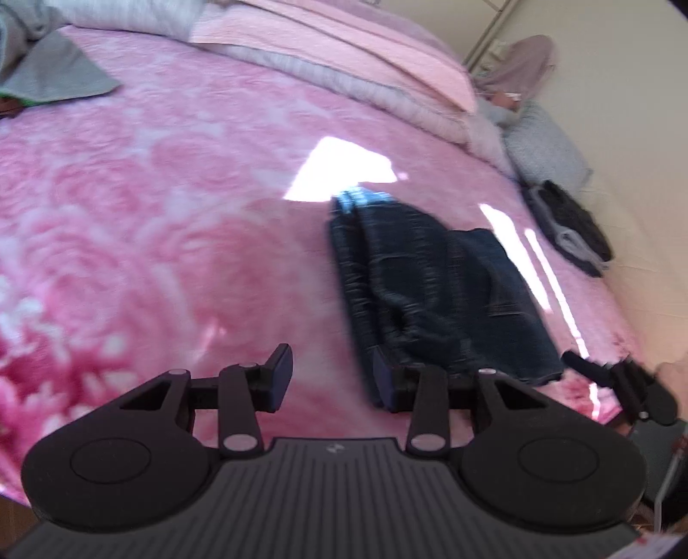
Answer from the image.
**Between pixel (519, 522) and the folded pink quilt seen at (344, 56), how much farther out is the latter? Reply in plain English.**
The folded pink quilt seen at (344, 56) is farther by 607 millimeters.

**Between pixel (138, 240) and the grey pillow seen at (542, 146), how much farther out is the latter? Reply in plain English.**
The grey pillow seen at (542, 146) is farther by 735 millimeters.

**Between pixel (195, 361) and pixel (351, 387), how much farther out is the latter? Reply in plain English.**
Pixel (351, 387) is farther by 40 millimeters.

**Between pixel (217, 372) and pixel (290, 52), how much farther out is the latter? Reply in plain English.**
Pixel (290, 52) is farther by 426 millimeters.

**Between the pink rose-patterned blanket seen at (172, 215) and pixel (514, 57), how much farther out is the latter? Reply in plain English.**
Pixel (514, 57) is farther by 1331 millimeters.

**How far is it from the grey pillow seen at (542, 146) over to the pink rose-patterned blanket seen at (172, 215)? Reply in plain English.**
Best guess: 1227 millimeters.

